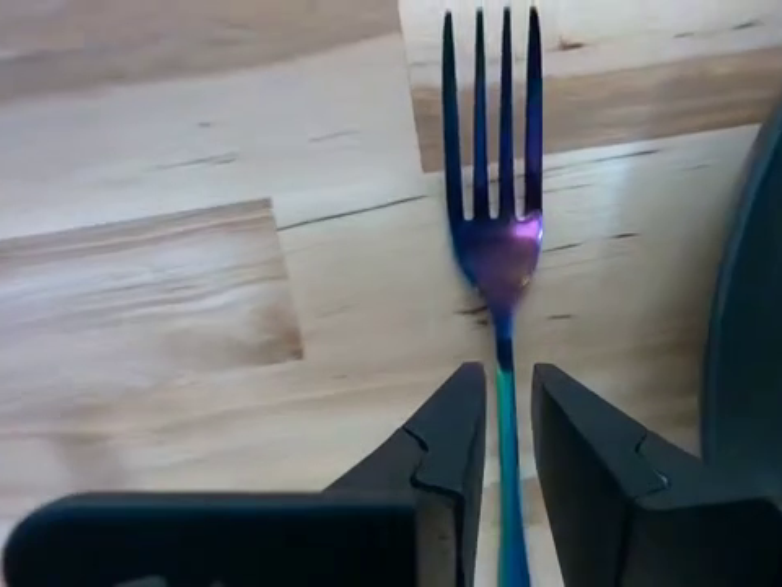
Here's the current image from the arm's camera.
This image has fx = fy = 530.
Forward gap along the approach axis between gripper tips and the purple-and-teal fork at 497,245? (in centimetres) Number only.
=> 3.8
